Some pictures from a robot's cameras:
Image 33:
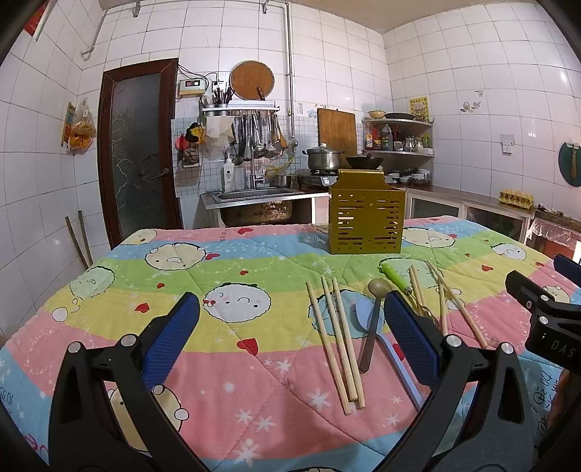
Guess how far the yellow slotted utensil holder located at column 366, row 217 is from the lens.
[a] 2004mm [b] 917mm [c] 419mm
c
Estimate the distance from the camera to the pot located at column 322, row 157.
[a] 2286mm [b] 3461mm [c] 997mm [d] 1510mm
d
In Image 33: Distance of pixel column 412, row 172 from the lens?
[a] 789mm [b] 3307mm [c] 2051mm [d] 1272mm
c
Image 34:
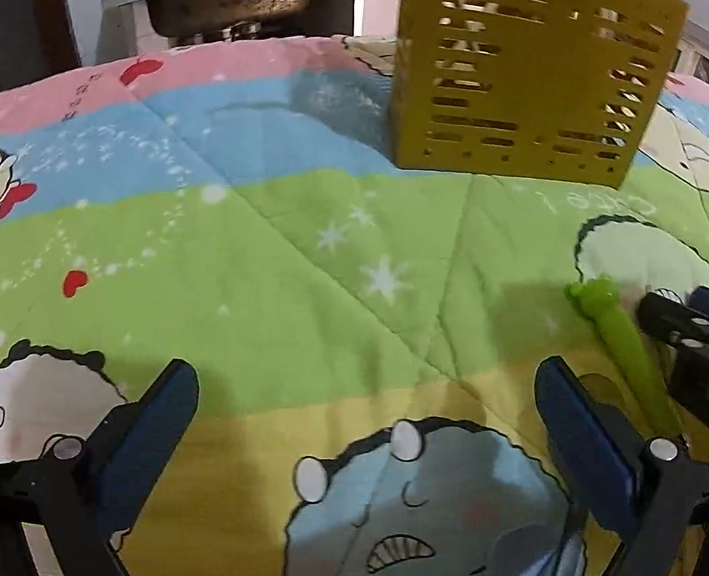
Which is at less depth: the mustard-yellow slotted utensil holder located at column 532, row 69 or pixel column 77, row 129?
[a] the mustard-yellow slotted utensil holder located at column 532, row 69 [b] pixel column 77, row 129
a
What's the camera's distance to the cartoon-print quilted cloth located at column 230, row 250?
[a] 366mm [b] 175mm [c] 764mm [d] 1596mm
b
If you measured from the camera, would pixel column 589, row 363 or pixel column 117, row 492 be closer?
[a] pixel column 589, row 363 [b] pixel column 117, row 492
b
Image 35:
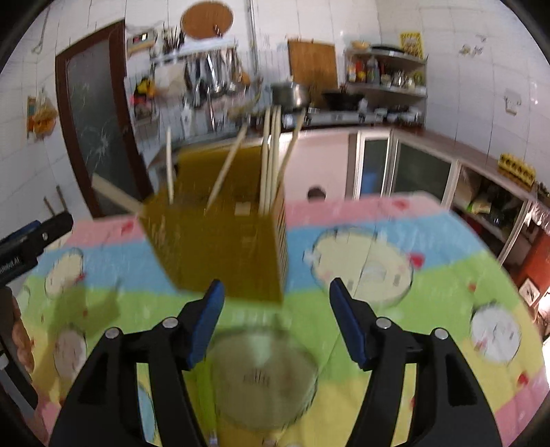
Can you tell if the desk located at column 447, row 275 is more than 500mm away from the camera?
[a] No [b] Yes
a
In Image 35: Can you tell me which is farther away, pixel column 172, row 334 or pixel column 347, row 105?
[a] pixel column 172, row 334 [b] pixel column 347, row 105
b
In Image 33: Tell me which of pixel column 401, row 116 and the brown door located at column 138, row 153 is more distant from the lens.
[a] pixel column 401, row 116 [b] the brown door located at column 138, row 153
a
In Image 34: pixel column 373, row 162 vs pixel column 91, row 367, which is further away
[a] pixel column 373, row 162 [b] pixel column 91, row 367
a
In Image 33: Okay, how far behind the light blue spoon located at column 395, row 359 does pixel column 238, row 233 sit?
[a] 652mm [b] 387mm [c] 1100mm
b
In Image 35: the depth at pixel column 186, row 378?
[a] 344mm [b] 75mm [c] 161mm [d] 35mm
c
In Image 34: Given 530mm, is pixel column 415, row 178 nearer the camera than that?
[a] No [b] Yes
b
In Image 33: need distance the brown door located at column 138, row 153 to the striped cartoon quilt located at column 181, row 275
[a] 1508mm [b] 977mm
a
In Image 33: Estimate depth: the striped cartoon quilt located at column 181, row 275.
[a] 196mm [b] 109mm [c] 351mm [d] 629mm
c
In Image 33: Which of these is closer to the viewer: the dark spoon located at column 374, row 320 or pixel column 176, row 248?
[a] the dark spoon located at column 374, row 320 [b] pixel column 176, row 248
a
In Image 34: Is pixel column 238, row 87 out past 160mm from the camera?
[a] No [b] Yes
b
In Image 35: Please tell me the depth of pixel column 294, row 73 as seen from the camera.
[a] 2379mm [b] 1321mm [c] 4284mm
b
